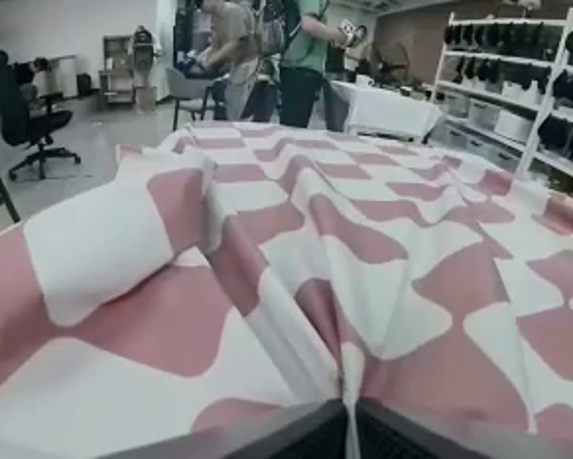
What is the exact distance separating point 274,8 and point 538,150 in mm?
2597

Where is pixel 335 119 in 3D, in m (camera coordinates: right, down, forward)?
(0.325, -0.779, 2.006)

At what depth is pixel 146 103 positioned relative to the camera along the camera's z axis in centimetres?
479.2

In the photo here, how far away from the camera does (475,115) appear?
115.36 inches

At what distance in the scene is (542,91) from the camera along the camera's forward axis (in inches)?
80.01

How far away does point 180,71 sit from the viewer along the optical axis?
2.514 m

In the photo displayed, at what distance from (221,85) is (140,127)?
1.630 meters

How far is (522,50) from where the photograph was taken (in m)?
2.217

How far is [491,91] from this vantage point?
269.9 cm

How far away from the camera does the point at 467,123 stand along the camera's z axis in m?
3.071

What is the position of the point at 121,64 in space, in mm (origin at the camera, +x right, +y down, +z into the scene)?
(-3104, -3006, 4949)

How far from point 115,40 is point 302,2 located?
4.961 metres

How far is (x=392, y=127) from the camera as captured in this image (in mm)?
1878

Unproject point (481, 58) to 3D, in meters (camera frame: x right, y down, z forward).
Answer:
(2.183, -2.106, 2.768)

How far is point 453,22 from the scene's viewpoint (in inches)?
125.36
